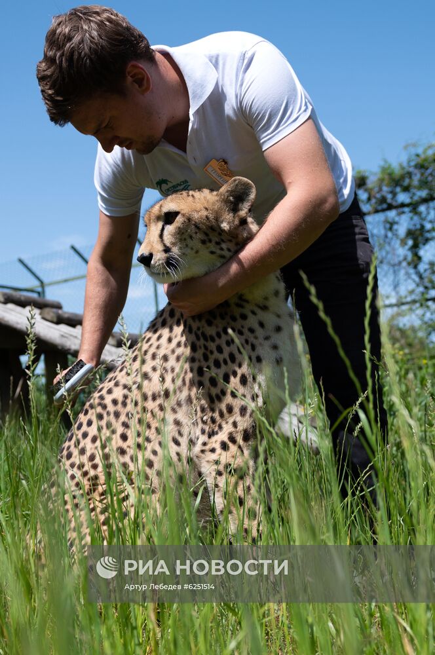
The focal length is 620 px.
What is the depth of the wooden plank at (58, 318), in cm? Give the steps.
Edges: (39, 313), (82, 321)
Actual size ≈ 35.1 cm
Size in the image = √((82 - 39)² + (321 - 313)²) = 44 px
Depth = focal length × actual size / size in the image = 620 × 35.1 / 44 = 494.6 cm
